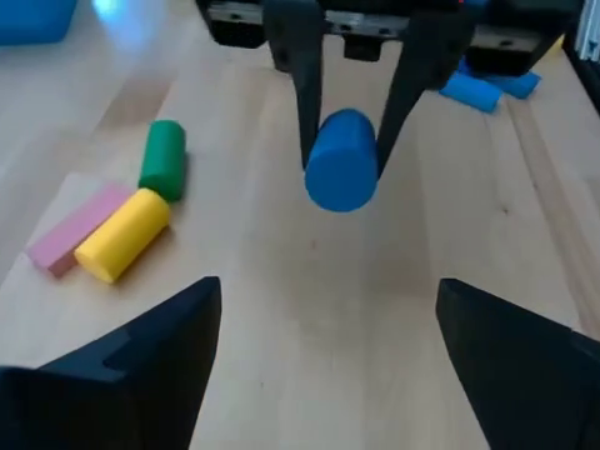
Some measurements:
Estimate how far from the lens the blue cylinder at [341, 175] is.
Roughly 6.4 in
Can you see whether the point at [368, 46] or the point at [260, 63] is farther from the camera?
The point at [260, 63]
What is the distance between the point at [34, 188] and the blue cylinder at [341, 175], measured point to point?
Roughly 10.3 in
